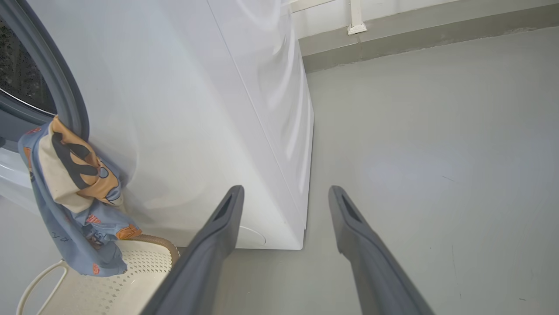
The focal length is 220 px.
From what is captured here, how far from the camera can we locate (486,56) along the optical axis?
1.955 ft

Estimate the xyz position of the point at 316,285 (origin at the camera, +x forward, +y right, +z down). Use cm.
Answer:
(34.1, 5.9, 20.9)

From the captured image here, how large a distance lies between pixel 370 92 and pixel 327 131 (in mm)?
197

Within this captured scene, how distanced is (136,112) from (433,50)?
0.881m

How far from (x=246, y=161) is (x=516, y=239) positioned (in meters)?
0.408

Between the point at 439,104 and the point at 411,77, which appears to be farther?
the point at 411,77

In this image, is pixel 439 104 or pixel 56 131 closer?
pixel 56 131

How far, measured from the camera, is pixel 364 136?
53.4 centimetres

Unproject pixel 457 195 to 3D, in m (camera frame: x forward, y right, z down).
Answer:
(0.367, 0.313, 0.070)

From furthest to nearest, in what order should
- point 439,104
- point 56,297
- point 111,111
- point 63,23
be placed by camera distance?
point 439,104 → point 56,297 → point 111,111 → point 63,23

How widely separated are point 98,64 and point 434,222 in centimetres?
48.4

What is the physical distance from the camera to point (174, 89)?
0.159 meters

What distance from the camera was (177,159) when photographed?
0.219 meters

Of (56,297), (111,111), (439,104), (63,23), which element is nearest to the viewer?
(63,23)

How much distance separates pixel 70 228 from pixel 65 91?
0.604 feet

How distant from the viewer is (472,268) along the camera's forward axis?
290 millimetres

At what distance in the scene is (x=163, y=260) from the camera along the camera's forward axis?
382 mm

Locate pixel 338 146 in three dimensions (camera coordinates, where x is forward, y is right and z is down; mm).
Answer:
(539, 148, -23)

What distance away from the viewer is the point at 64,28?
153mm

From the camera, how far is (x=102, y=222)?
27.2 centimetres

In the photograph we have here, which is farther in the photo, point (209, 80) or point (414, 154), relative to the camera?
point (414, 154)

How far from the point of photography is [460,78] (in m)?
0.570

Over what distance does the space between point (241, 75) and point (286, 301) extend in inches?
13.43
